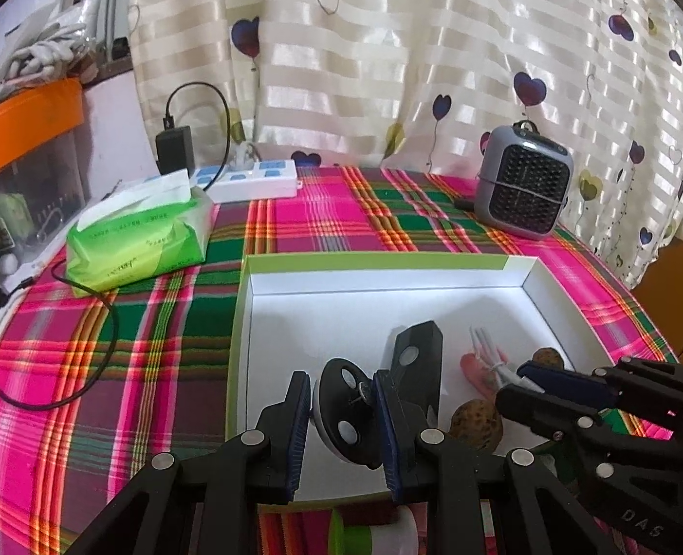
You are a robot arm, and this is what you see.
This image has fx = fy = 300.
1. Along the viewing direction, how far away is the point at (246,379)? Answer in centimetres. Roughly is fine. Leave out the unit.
15
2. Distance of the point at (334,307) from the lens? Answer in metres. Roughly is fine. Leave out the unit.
0.20
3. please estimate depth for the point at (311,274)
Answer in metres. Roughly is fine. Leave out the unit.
0.20
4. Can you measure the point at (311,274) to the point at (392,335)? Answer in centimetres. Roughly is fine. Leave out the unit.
7
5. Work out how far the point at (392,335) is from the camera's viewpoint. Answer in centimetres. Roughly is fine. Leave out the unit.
19
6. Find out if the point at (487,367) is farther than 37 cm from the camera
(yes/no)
No
